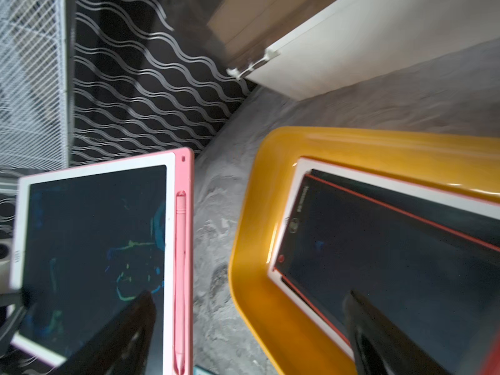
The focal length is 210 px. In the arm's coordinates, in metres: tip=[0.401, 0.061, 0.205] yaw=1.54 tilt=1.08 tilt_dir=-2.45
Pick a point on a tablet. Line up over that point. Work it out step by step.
Tablet: pixel (102, 229)
Going straight down, the gripper lands at: (253, 304)
Error right in the image ≈ -0.198 m
Error up in the image ≈ 0.037 m
Image right, in the arm's axes = (cos(yaw), sin(yaw)) = (cos(1.54), sin(1.54)) = (0.031, 1.000)
Image up, in the arm's axes = (-sin(yaw), cos(yaw)) = (-1.000, 0.031)
Move = error right * image right + error up * image up = -0.198 * (0.031, 1.000) + 0.037 * (-1.000, 0.031) = (-0.043, -0.197) m
Target = tip + move = (0.401, 0.061) + (-0.043, -0.197) = (0.358, -0.136) m
Length of the move = sqrt((-0.043)^2 + (-0.197)^2) = 0.202 m
Lined up before the move (within 0.02 m)? 0.202 >= 0.02, so no
